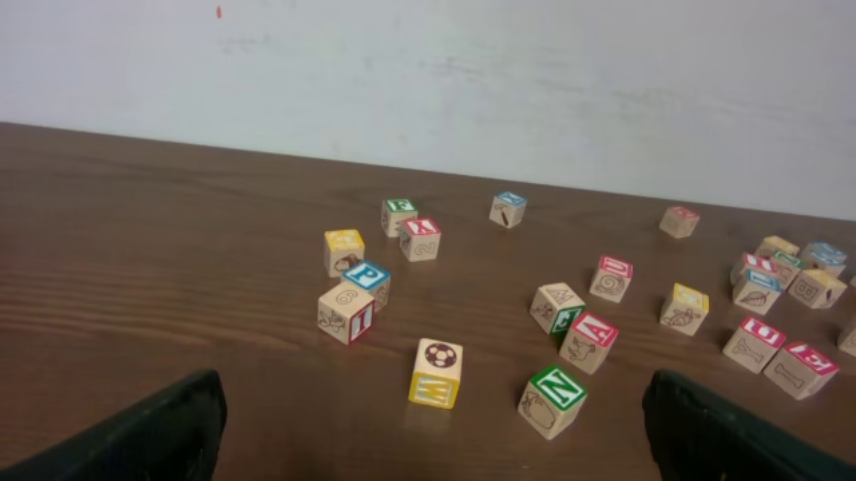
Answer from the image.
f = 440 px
Q1. Listing the cube at pixel (435, 382) and the pale block at pixel (590, 340) by position from left to right, someone accidentally reversed the order. Which ended up last, the pale block at pixel (590, 340) or the cube at pixel (435, 382)?
A1. The cube

Q2. Switching this landscape shot to portrait by rotating it 90 degrees to the left, is the pale block at pixel (590, 340) above or below the cube at pixel (435, 382)?
A2. Above

